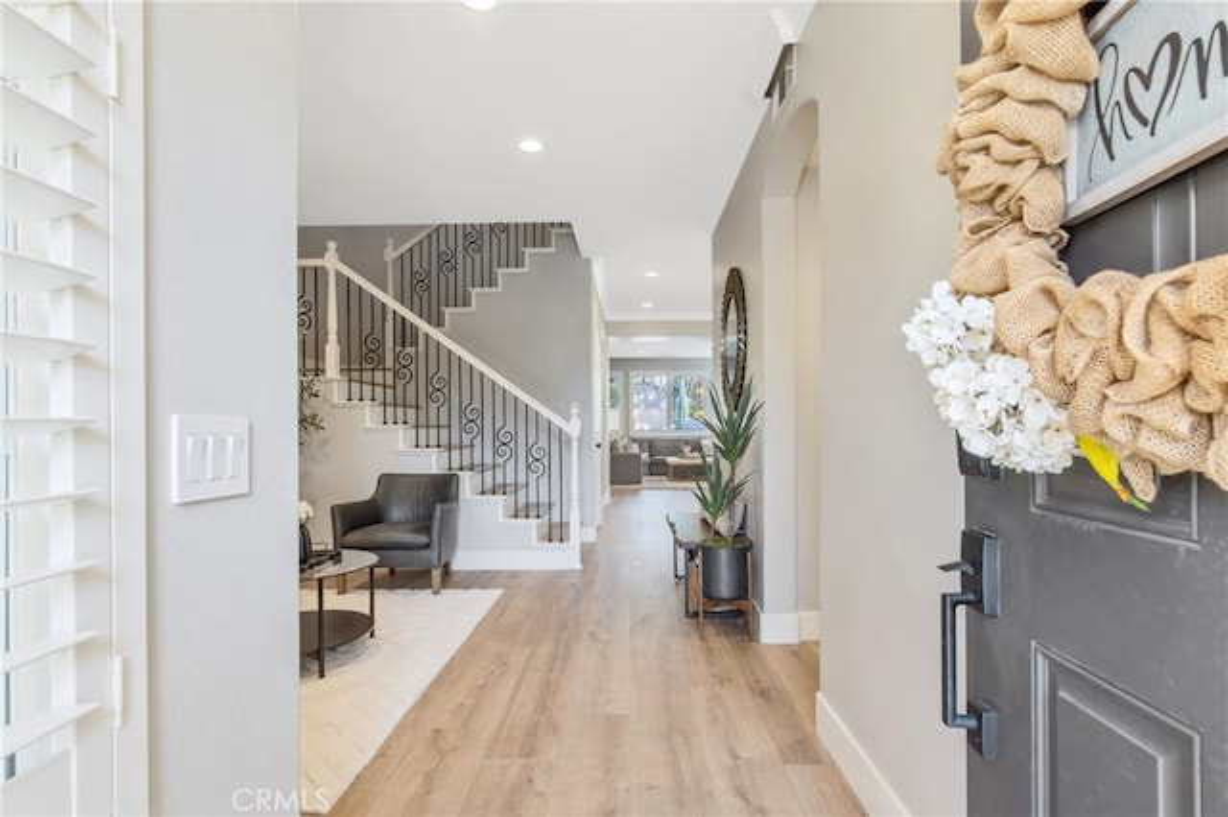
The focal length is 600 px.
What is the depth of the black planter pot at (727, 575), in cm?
347.5
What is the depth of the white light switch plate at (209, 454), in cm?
89.7
